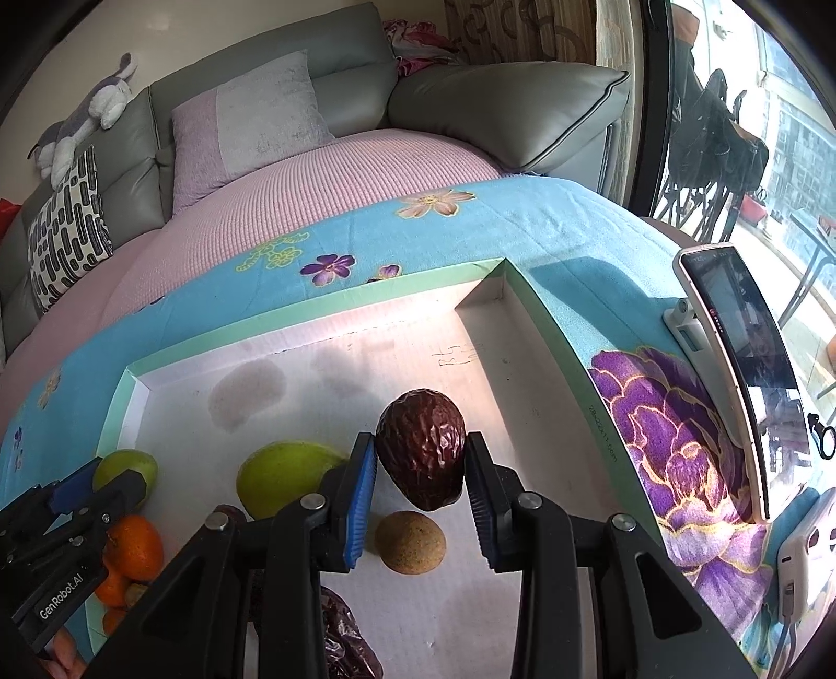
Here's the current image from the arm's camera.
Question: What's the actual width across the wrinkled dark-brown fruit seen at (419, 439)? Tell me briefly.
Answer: Something like 3.1 cm.

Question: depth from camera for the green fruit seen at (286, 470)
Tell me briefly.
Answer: Close to 10.7 cm.

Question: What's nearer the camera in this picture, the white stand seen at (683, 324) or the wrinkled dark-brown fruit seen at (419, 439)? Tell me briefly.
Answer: Going with the wrinkled dark-brown fruit.

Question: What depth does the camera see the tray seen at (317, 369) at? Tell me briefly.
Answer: Close to 18.2 cm.

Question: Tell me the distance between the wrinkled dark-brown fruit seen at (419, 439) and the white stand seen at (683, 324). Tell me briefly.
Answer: Roughly 19.6 cm in a straight line.

